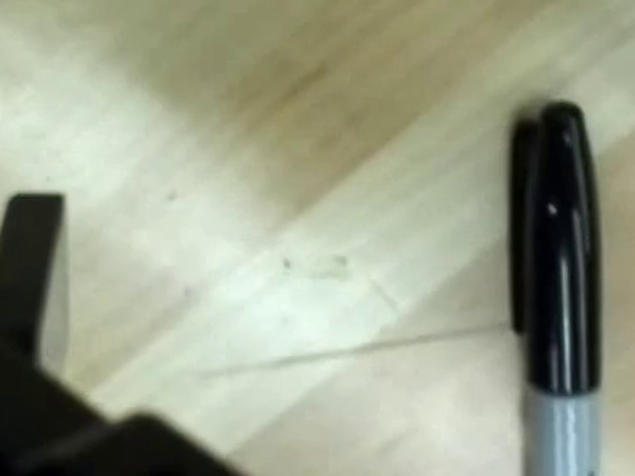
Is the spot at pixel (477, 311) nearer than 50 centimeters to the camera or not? Yes.
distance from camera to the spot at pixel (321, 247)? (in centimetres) About 22.4 centimeters.
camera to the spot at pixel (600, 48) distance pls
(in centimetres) About 21.2 centimeters.
